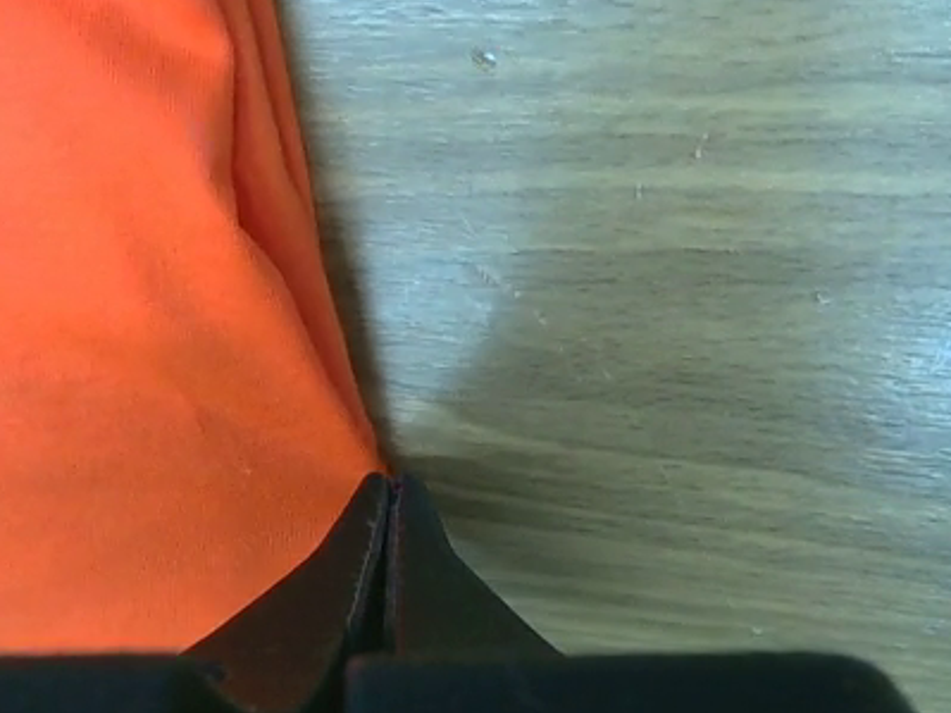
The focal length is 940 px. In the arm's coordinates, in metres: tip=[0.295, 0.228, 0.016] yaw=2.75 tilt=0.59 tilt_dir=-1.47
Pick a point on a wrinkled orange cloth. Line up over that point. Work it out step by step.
Wrinkled orange cloth: at (8, 387)
Spot straight below the gripper: (402, 485)
Gap right in the picture ≈ -0.057 m
Gap up in the picture ≈ 0.018 m
Picture right, in the arm's axes = (cos(yaw), sin(yaw)) = (cos(2.75), sin(2.75)) = (-0.924, 0.382)
Picture up, in the arm's axes = (-sin(yaw), cos(yaw)) = (-0.382, -0.924)
Move = gap right · picture right + gap up · picture up = -0.057 · (-0.924, 0.382) + 0.018 · (-0.382, -0.924) = (0.046, -0.038) m
New position = tip + move = (0.295, 0.228) + (0.046, -0.038) = (0.341, 0.190) m
Distance to move = √(0.046² + (-0.038)²) = 0.060 m
Lined up before moving (within 0.02 m)? 0.060 ≥ 0.02, so no
